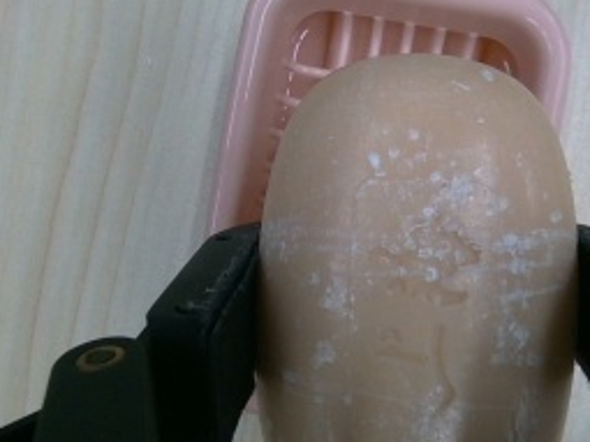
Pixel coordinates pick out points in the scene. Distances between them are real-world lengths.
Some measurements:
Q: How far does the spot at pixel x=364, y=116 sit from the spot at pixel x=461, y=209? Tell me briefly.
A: Estimated: 2.1 cm.
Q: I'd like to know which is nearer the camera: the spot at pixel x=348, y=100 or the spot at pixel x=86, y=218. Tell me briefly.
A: The spot at pixel x=348, y=100.
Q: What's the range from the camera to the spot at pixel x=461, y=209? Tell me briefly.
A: Approximately 7.2 cm.
